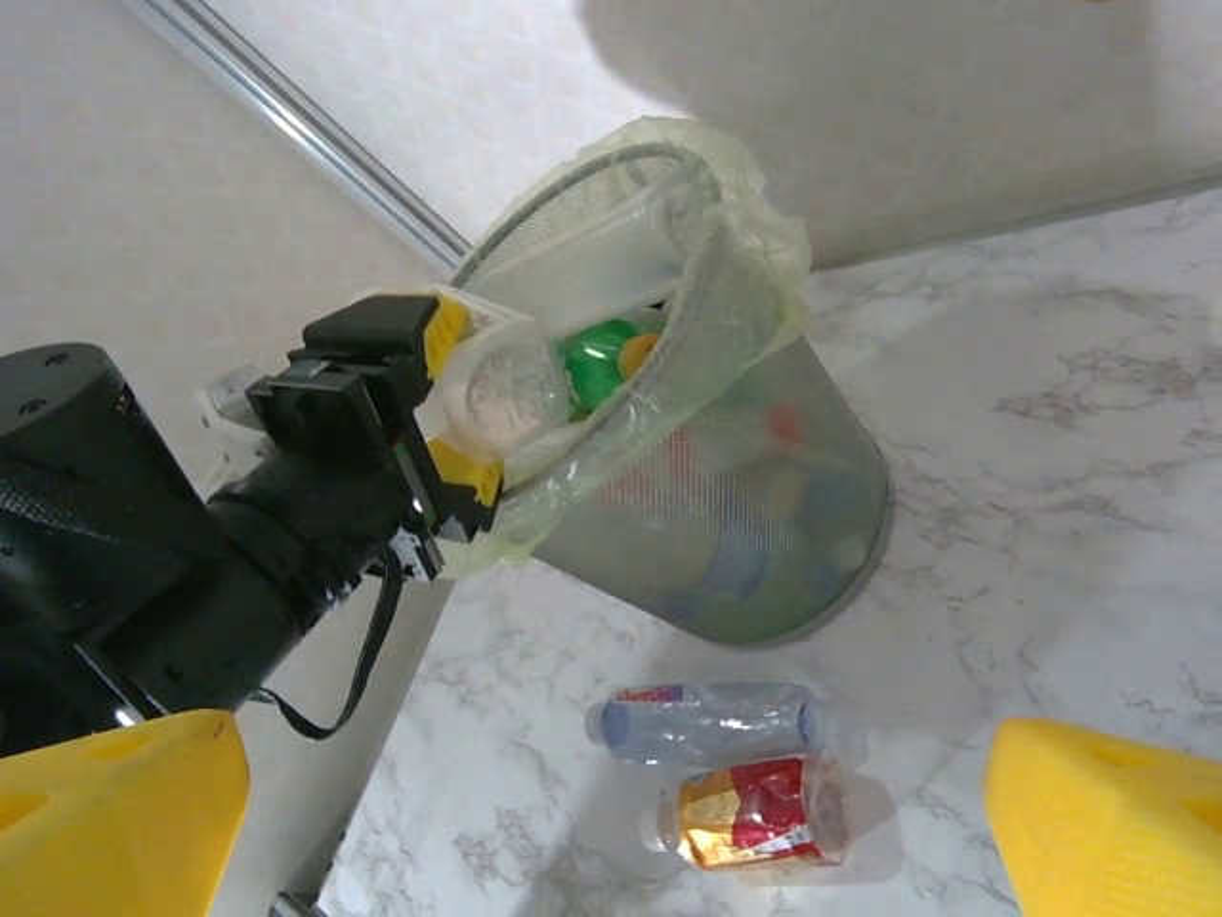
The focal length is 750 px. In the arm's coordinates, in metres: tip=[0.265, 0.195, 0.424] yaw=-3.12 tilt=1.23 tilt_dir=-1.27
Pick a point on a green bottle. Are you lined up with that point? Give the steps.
Green bottle: pixel (602, 354)
Going straight down, the gripper lands: below the picture
Gap right in the picture ~ -0.136 m
Gap up in the picture ~ 0.315 m
Picture right, in the arm's axes = (cos(yaw), sin(yaw)) = (cos(-3.12), sin(-3.12)) = (-1.000, -0.022)
Picture up, in the arm's axes = (-sin(yaw), cos(yaw)) = (0.022, -1.000)
Move = gap right * picture right + gap up * picture up = -0.136 * (-1.000, -0.022) + 0.315 * (0.022, -1.000) = (0.143, -0.312) m
Goal = tip + move = (0.265, 0.195) + (0.143, -0.312) = (0.408, -0.117) m
Distance to move = sqrt(0.143**2 + (-0.312)**2) = 0.343 m
Lined up (within 0.02 m)? 0.343 >= 0.02, so no
